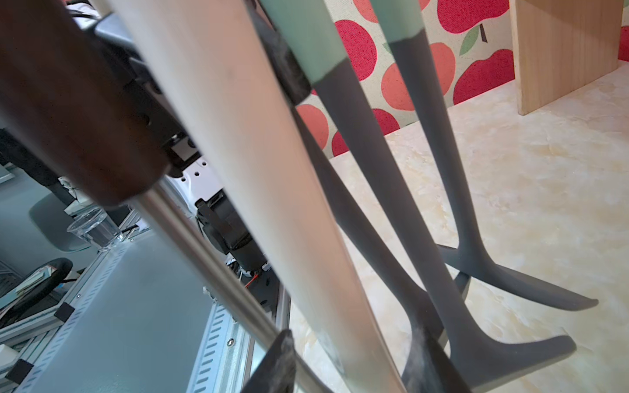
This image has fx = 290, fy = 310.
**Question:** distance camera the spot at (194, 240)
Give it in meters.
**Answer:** 0.078

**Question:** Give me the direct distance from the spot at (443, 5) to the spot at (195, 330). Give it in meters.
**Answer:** 0.742

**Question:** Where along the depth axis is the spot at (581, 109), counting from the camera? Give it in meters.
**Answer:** 0.448

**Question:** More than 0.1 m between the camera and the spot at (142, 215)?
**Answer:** no

